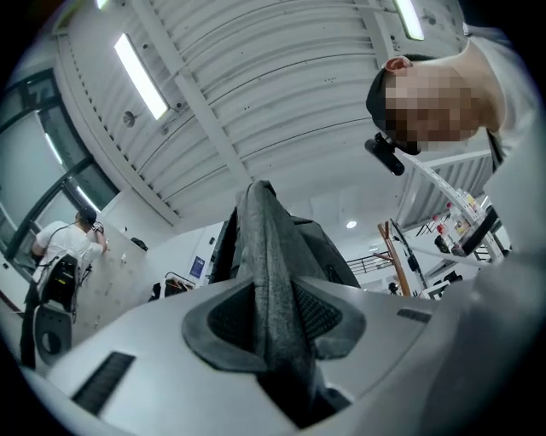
* **3D distance between the surface at 329,171 and the surface at 266,138:** 0.93 meters
* **3D distance between the surface at 301,174 and the surface at 289,134:** 0.53 meters
* **3D distance between the surface at 200,233 and the surface at 194,278:** 1.14 meters
* **the surface at 266,138 depth from viewpoint:** 1.37 meters
